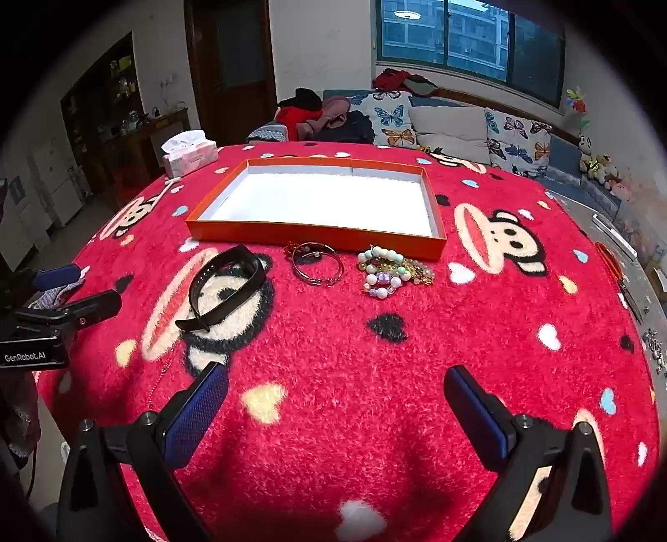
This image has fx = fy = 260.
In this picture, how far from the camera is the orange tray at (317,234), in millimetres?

256 millimetres

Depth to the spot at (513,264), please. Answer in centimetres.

25.2 centimetres

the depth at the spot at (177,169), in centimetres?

44.5 centimetres

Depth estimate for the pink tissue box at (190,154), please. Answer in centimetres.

44.8 centimetres

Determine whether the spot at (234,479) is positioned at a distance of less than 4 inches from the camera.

no

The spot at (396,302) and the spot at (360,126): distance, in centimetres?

151.4 centimetres

